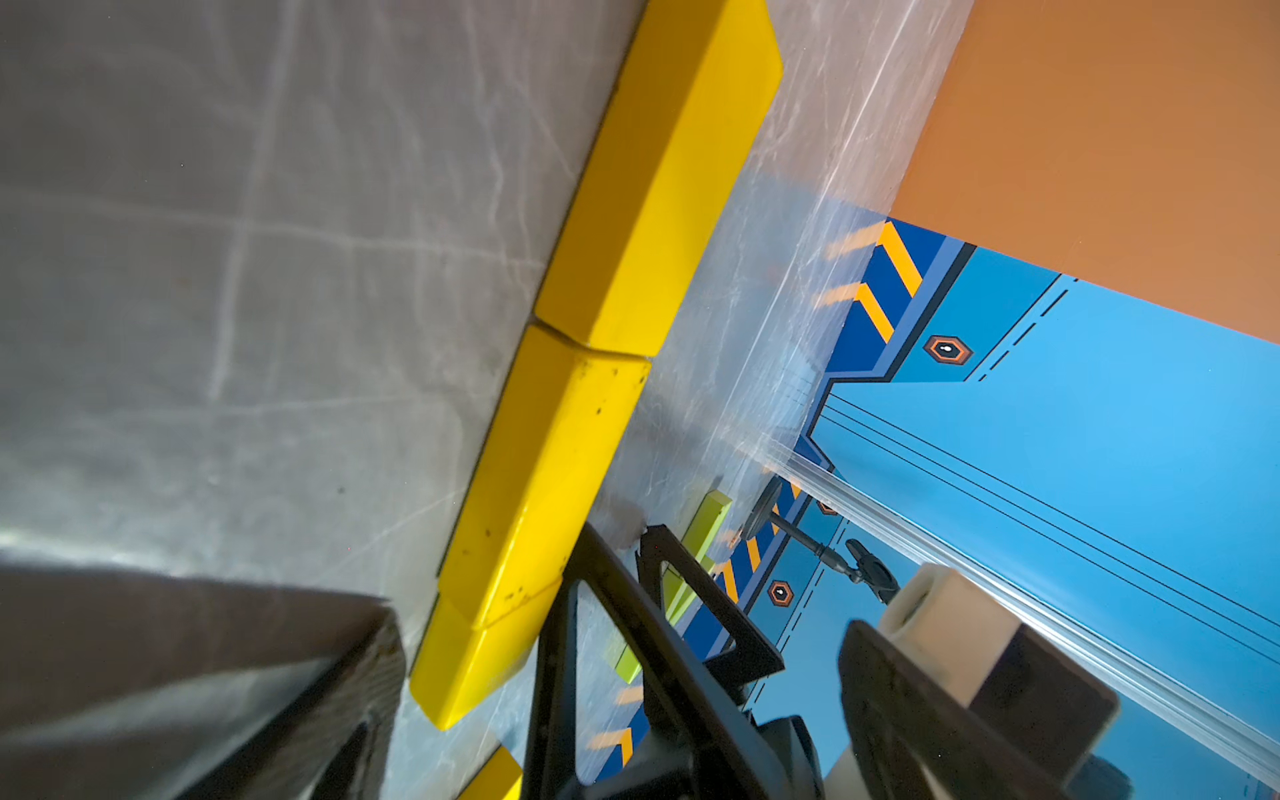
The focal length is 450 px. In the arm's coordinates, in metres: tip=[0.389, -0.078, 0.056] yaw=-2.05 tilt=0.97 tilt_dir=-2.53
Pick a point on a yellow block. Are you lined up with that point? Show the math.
Yellow block: at (700, 79)
Spot straight below the gripper: (499, 532)
Gap right in the picture ~ 0.051 m
Gap up in the picture ~ 0.082 m
Picture right, in the arm's axes = (cos(yaw), sin(yaw)) = (cos(-2.05), sin(-2.05)) = (-0.461, -0.887)
Picture up, in the arm's axes = (-sin(yaw), cos(yaw)) = (0.887, -0.461)
Move = gap right * picture right + gap up * picture up = 0.051 * (-0.461, -0.887) + 0.082 * (0.887, -0.461) = (0.049, -0.083) m
Goal = tip + move = (0.389, -0.078) + (0.049, -0.083) = (0.438, -0.161) m
Length of the move = sqrt(0.049**2 + (-0.083)**2) = 0.096 m
Lined up (within 0.02 m)? 0.096 >= 0.02, so no
